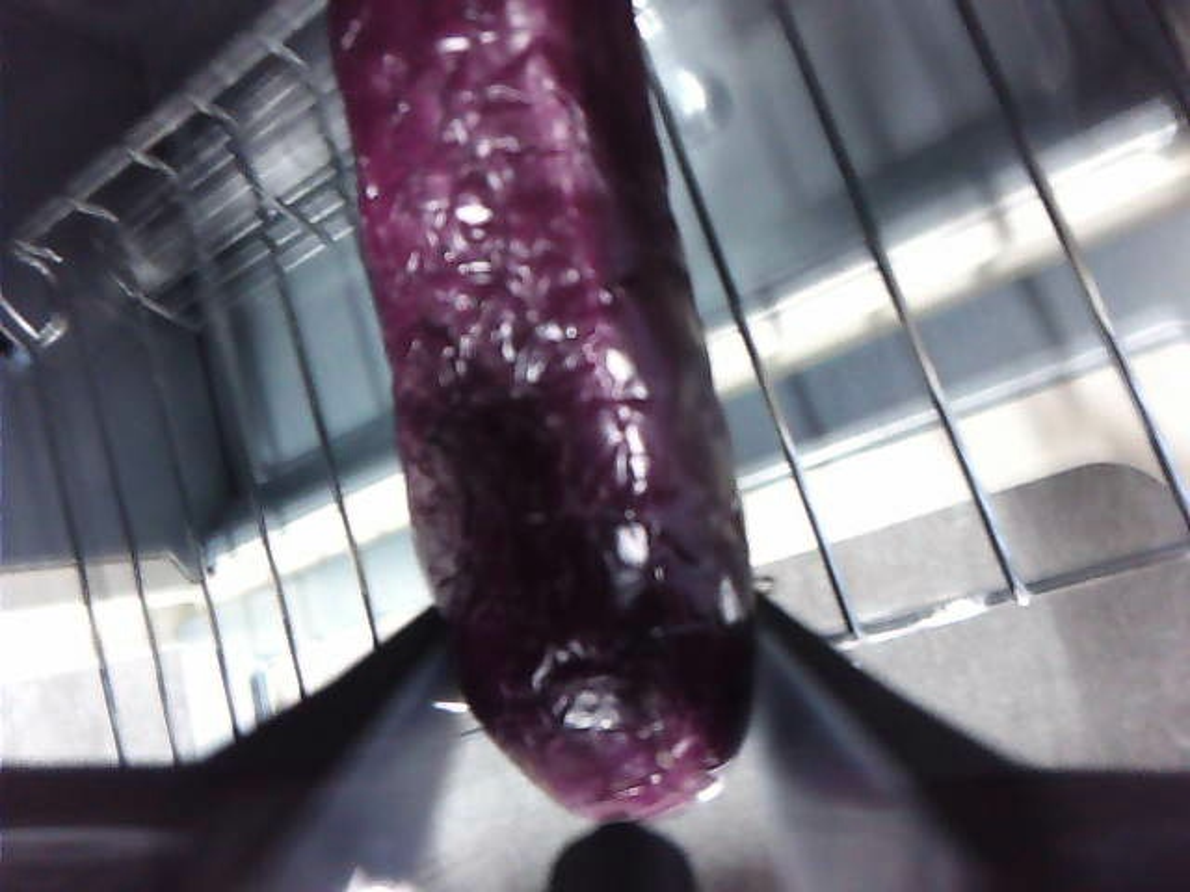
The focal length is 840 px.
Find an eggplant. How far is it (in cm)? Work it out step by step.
Pixel: (538, 391)
Endpoints: (396, 425), (709, 367)
Span in the image = sqrt((709 - 396)^2 + (425 - 367)^2) = 318 px
True span ≈ 3.9 cm
Depth = focal length * true span / span in the image = 840 * 3.9 / 318 = 10.3 cm
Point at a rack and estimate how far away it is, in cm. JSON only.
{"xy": [876, 409], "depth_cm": 16.2}
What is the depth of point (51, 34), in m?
0.259
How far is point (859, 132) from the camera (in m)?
0.173
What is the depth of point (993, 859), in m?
0.064
